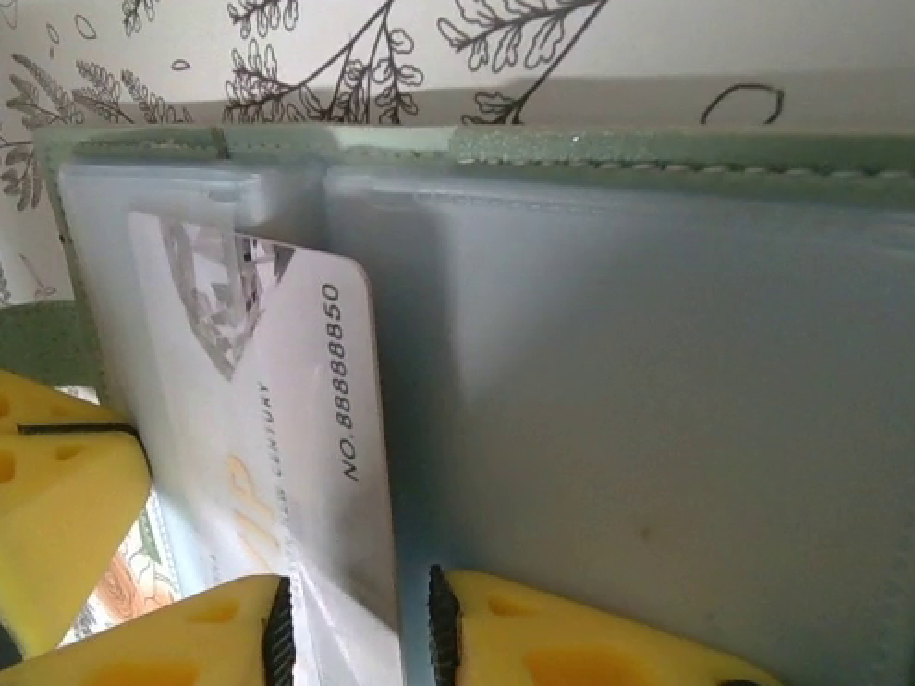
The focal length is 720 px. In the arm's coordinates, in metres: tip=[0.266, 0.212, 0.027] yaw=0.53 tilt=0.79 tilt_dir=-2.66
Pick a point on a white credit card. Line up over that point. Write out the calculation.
White credit card: pixel (267, 433)
Where the gripper would land: (371, 598)
Offset right in the image: about -0.020 m
Offset up in the image: about 0.017 m
Image right, in the arm's axes = (cos(yaw), sin(yaw)) = (cos(0.53), sin(0.53)) = (0.863, 0.506)
Image up, in the arm's axes = (-sin(yaw), cos(yaw)) = (-0.506, 0.863)
Move = offset right * image right + offset up * image up = -0.020 * (0.863, 0.506) + 0.017 * (-0.506, 0.863) = (-0.026, 0.005) m
New position = tip + move = (0.266, 0.212) + (-0.026, 0.005) = (0.240, 0.217) m
Distance to move = sqrt((-0.026)^2 + 0.005^2) = 0.026 m
Lined up to begin with (within 0.02 m)? 0.026 >= 0.02, so no
